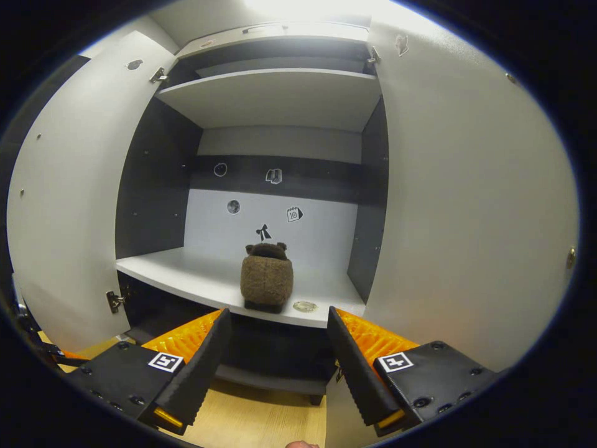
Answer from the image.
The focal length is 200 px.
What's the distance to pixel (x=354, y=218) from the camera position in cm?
50.9 cm

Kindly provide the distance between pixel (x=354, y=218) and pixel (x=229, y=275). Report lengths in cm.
34.4 cm

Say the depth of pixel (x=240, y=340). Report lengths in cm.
36.9 cm

